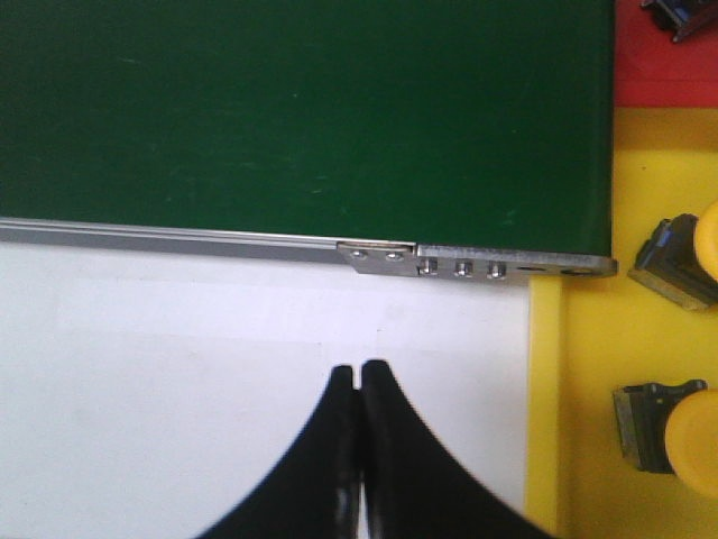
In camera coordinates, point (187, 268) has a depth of 31 cm.
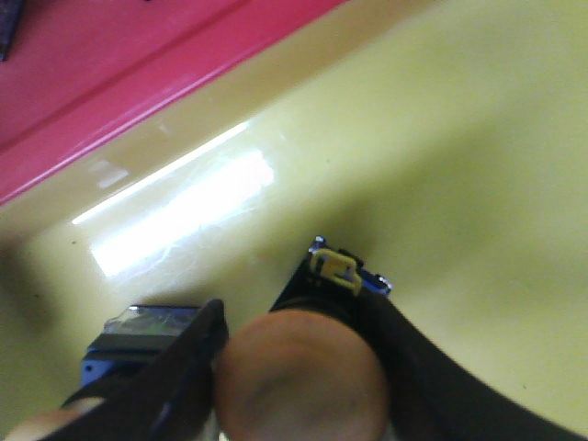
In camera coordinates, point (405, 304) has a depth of 18 cm.
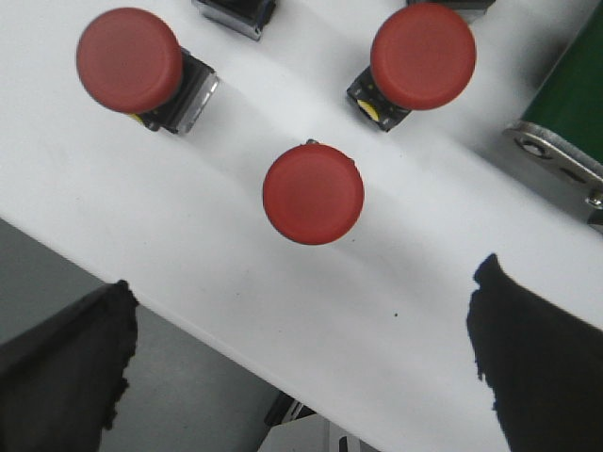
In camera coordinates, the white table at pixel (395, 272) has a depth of 25 cm.
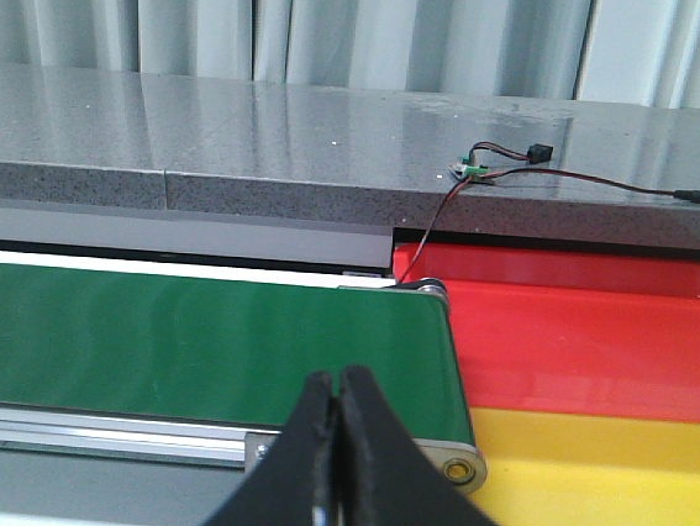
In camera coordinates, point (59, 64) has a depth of 115 cm.
